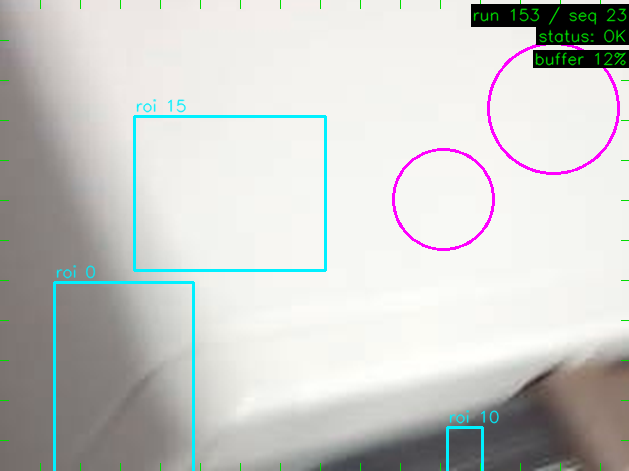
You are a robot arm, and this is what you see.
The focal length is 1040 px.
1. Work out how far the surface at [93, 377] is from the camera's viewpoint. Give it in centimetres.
16.1cm
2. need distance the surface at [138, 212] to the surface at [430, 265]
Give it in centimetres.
4.8cm
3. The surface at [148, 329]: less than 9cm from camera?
no
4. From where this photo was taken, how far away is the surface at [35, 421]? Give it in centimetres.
18.5cm
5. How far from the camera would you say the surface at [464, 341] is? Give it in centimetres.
16.7cm
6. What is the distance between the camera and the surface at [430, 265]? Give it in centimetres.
17.1cm
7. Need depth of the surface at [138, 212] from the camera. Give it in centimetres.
15.0cm
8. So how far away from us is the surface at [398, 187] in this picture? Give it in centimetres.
17.7cm
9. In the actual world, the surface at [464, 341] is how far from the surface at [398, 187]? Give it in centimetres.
2.9cm
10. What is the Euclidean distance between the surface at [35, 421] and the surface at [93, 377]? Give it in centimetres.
3.0cm
